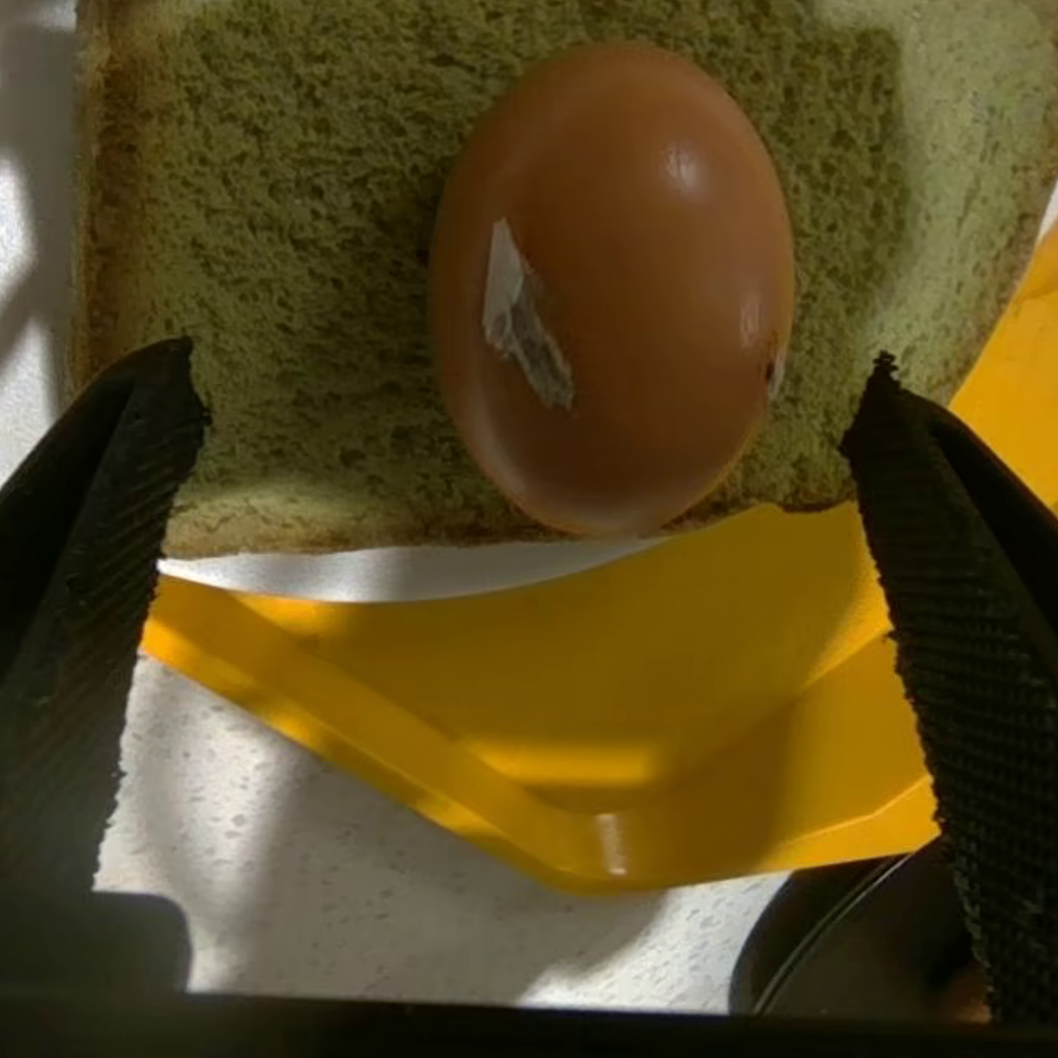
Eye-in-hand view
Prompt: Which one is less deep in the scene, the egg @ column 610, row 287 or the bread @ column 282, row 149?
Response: The egg, by the look of it.

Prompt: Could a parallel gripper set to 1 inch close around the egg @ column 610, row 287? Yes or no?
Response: no

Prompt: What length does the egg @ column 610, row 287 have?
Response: About 0.05 meters.

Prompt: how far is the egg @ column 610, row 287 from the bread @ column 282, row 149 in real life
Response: About 0.05 meters, straight-line.

